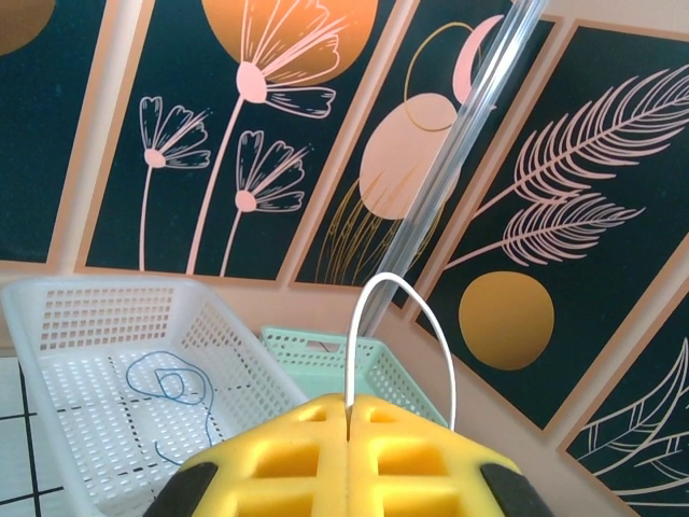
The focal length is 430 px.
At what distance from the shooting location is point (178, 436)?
51.3 centimetres

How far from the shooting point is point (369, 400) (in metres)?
0.088

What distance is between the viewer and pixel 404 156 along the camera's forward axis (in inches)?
31.46

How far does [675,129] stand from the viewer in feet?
1.982

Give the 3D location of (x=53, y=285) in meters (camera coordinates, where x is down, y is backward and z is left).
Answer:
(0.030, -0.513, 0.351)

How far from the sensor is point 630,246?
632 millimetres

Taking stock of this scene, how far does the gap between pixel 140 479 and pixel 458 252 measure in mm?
642

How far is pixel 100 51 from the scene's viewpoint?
45.0 centimetres

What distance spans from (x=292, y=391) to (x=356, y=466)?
0.482m

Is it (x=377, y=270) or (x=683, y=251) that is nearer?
(x=683, y=251)

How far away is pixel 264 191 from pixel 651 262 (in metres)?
0.582

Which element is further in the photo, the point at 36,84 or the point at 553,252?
the point at 553,252

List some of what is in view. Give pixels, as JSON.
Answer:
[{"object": "white cable", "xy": [390, 276]}]

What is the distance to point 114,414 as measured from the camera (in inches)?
19.80

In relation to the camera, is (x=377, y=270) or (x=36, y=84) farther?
(x=377, y=270)

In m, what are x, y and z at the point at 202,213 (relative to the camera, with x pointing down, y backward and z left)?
(-0.069, -0.619, 0.203)

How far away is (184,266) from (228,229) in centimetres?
8.6

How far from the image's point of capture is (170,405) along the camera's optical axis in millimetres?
550
